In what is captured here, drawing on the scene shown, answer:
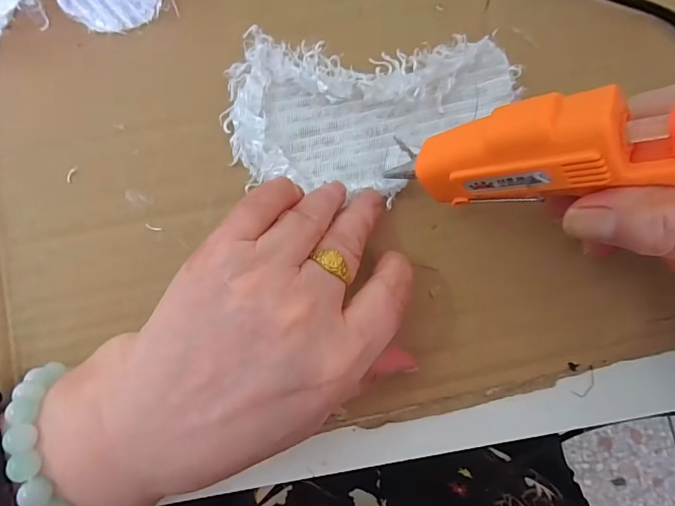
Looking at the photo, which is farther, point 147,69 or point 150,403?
point 147,69

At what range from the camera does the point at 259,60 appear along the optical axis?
8.48 inches

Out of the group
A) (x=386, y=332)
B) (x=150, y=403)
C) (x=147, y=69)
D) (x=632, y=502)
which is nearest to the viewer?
(x=150, y=403)

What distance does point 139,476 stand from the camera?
0.147 m

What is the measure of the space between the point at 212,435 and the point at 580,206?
14.7 cm

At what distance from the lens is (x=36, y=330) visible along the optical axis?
202 mm

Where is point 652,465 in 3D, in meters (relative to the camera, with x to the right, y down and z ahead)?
(0.702, 0.476, 1.031)

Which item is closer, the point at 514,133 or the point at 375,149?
the point at 514,133

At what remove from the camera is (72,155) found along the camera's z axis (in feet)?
0.699

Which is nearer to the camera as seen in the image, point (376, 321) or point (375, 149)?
point (376, 321)

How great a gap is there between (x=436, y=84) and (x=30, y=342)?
0.233 m

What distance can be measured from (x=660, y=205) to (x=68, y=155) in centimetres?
24.7

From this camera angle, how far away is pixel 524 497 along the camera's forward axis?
0.949 ft

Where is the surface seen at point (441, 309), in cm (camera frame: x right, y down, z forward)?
(5.0, 2.8, 21.8)

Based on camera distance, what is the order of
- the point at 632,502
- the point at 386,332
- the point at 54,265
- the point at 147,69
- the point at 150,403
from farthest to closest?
1. the point at 632,502
2. the point at 147,69
3. the point at 54,265
4. the point at 386,332
5. the point at 150,403

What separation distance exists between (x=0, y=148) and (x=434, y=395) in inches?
9.61

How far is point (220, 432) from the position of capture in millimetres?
146

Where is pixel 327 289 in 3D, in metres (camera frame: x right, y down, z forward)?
(-0.004, 0.013, 0.159)

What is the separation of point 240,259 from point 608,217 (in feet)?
0.410

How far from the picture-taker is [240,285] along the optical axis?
0.147 meters

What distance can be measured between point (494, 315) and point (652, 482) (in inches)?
44.20

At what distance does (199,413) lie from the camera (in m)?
0.145

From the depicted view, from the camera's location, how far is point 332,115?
22.6 centimetres
